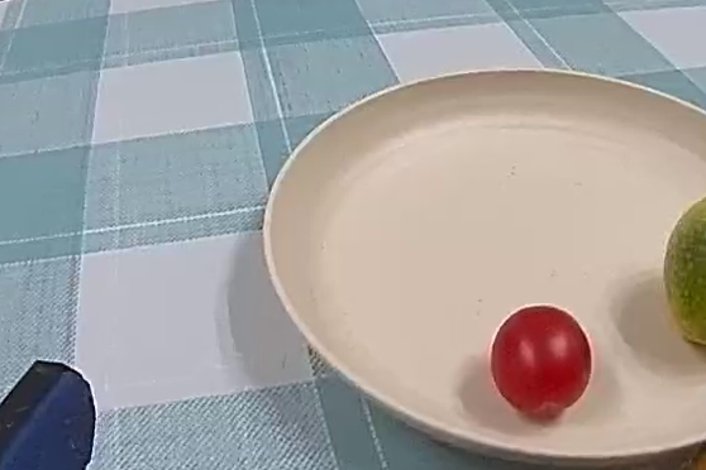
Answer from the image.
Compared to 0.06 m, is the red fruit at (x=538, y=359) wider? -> nope
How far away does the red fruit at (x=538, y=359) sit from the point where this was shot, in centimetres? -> The depth is 23.4 cm.
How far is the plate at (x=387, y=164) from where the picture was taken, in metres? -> About 0.352 m.
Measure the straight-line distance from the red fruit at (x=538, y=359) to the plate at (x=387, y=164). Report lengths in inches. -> It comes to 5.5 in.
